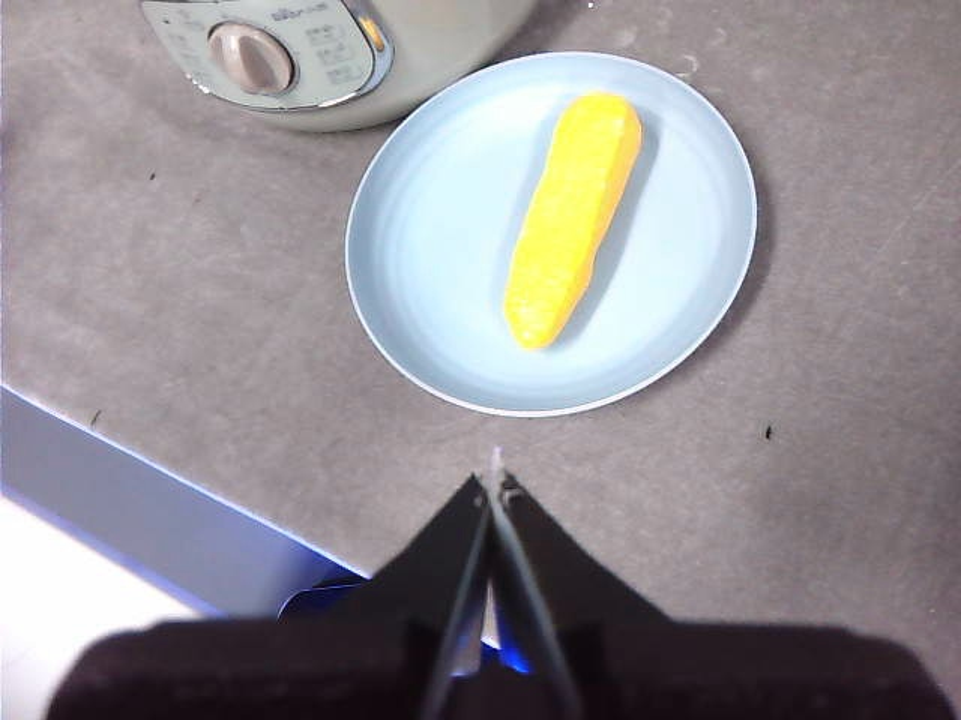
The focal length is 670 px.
Measure the width of the corn from the image. I need it in cm.
roughly 3.8 centimeters
How much is the width of the plate in cm?
roughly 20.1 centimeters
Compare the depth of the corn and the plate; which is closer to the camera?
the corn
How long is it, the corn in cm?
roughly 12.9 centimeters
